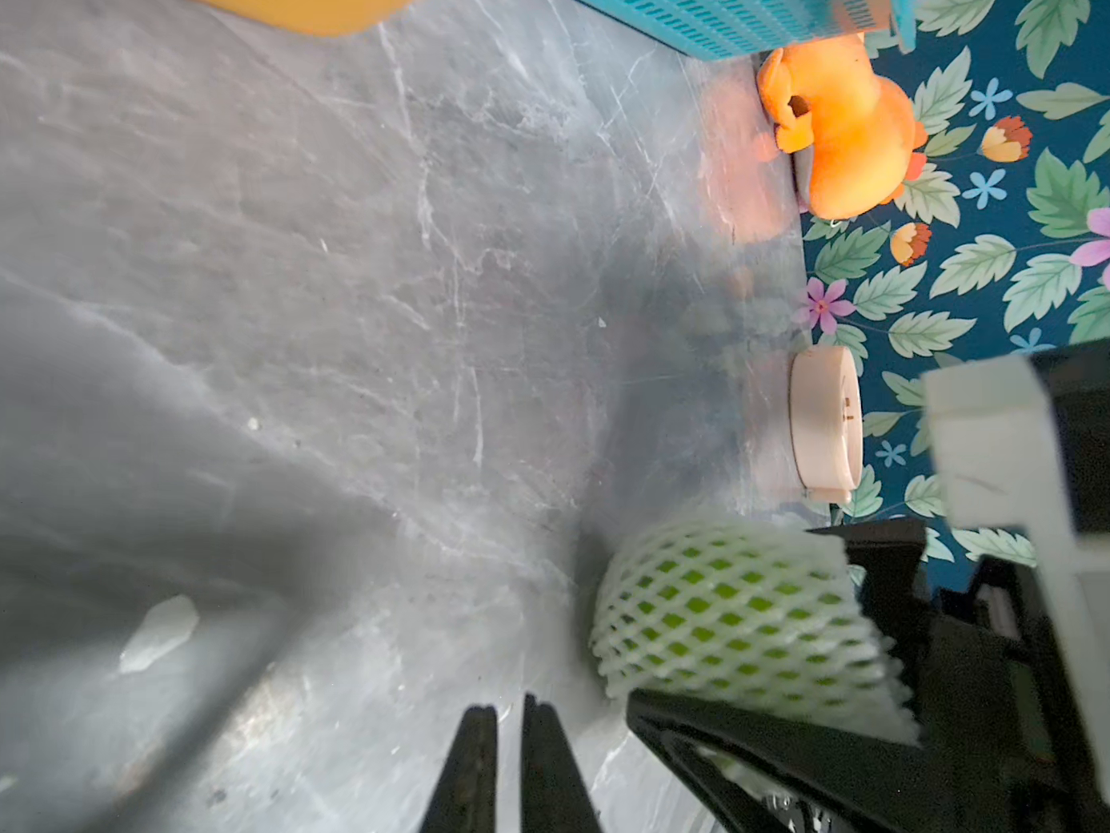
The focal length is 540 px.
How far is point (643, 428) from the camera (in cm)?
24.6
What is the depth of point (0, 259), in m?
0.080
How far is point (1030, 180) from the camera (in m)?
0.512
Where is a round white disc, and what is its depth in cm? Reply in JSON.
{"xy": [822, 427], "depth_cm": 47.0}
